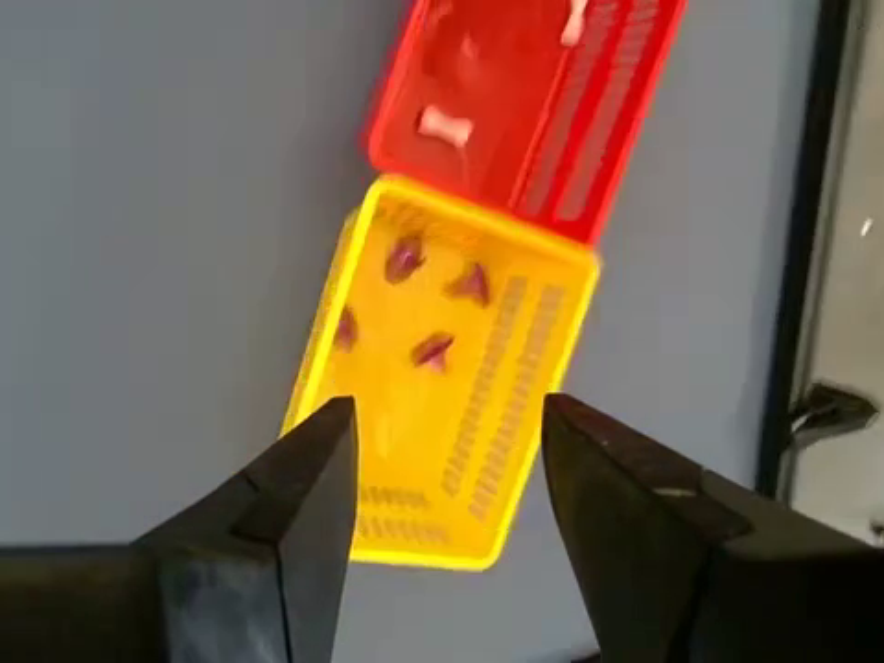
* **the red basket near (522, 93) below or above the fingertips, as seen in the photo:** above
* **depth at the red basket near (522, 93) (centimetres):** 29.7
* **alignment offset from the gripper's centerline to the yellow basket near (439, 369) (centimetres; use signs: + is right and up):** 1.3, -7.2
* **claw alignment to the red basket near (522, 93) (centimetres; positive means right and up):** 5.3, 6.1
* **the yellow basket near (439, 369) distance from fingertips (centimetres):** 19.9
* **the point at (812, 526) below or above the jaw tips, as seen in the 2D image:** below
